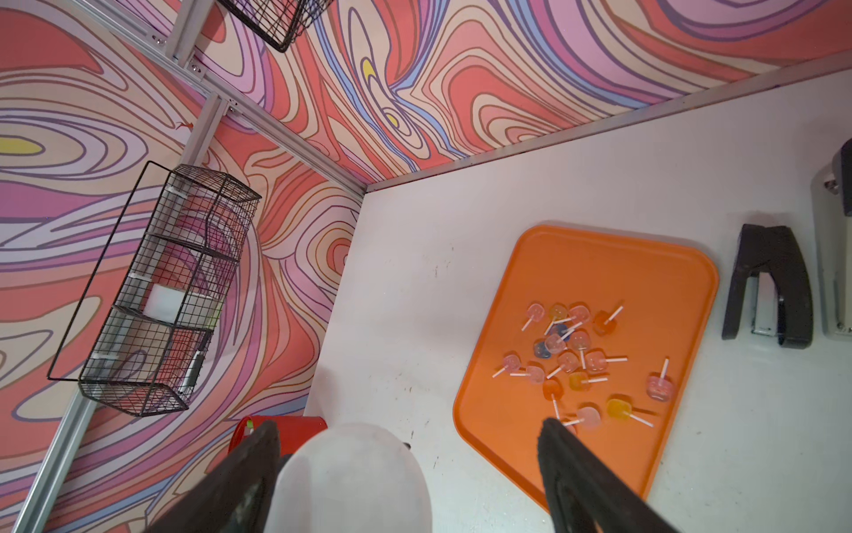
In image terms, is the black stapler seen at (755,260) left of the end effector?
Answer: no
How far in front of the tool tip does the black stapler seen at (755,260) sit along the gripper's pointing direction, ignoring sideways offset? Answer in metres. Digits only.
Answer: 0.187
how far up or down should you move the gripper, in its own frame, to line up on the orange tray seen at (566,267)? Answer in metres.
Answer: down by 0.095
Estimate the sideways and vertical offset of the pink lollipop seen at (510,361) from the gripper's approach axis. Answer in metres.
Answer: right by 0.134, then down by 0.207
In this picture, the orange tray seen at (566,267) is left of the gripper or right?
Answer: right
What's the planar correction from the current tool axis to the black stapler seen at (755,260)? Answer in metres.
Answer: right by 0.314, then down by 0.029
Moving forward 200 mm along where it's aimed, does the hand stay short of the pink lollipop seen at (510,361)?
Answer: yes
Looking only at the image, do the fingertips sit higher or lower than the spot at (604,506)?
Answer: higher
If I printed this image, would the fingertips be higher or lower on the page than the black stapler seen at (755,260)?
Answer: lower
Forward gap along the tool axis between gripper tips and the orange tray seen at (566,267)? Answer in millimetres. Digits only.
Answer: 301
